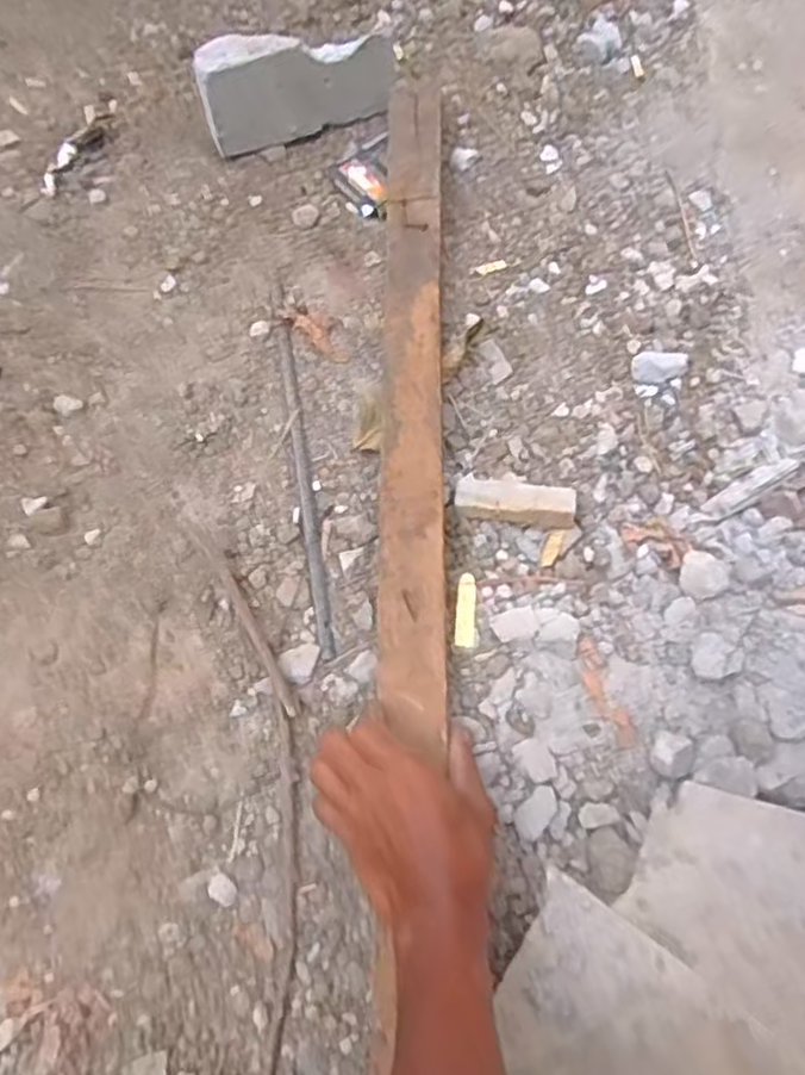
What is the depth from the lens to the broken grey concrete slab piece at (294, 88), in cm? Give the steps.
Opposite edges: (201, 103), (394, 55)
Real size across the line of sight ≈ 20.4 cm
Apparent size = √((394 − 201)² + (103 − 55)²) = 199 px
Focal length ≈ 780 px
Depth = focal length × real size ÷ apparent size = 780 × 20.4 ÷ 199 = 80.0 cm
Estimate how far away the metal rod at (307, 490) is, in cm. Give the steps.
Opposite edges: (280, 320), (329, 660)
Real size across the line of sight ≈ 29.7 cm
Apparent size = √((329 − 280)² + (660 − 320)²) = 344 px
Depth = focal length × real size ÷ apparent size = 780 × 29.7 ÷ 344 = 67.3 cm
